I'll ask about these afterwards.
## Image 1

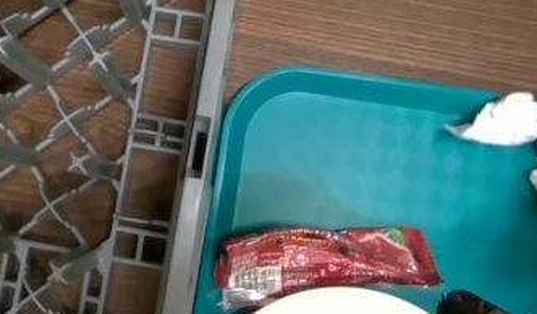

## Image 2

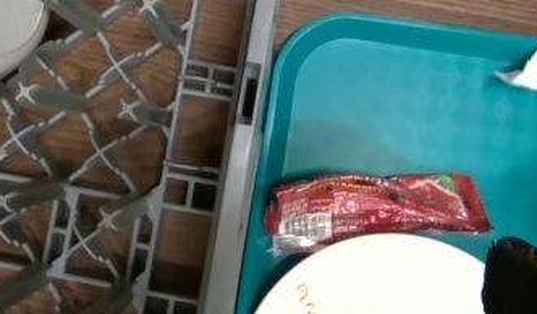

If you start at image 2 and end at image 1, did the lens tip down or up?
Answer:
up
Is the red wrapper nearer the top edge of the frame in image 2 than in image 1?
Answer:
yes
